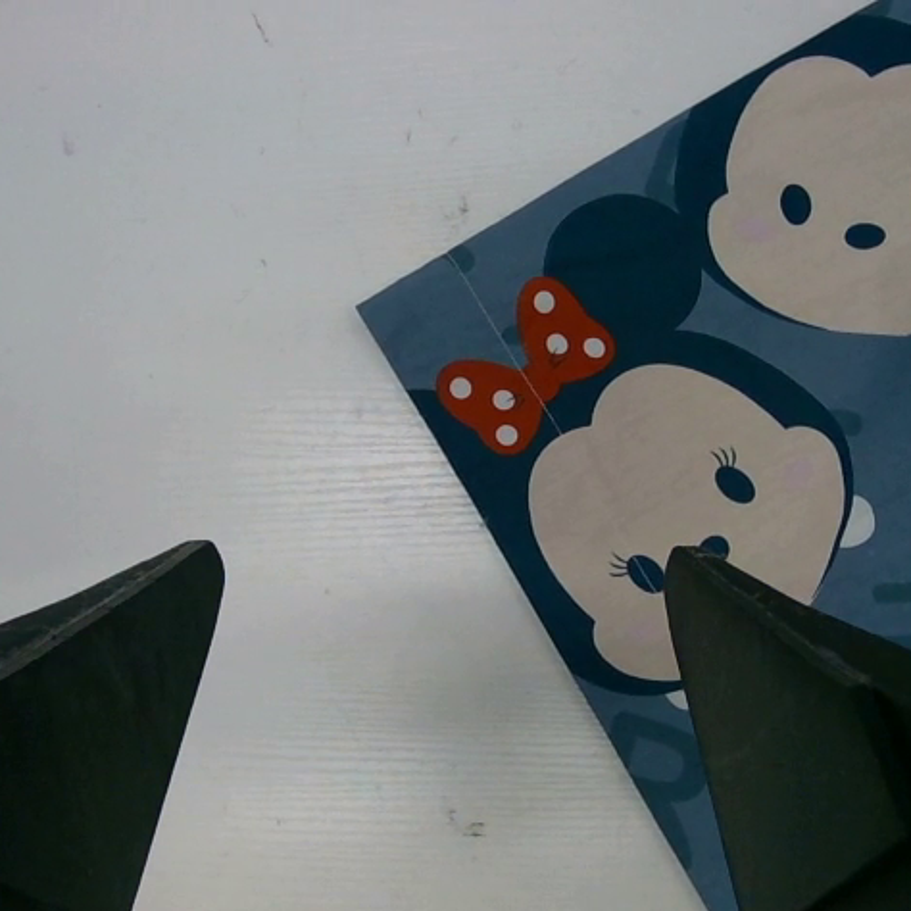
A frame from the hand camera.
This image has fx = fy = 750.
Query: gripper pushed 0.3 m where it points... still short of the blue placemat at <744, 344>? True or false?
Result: False
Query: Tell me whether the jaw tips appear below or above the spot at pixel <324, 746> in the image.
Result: Above
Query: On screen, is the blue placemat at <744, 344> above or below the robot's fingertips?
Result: Above
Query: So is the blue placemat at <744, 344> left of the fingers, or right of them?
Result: Right
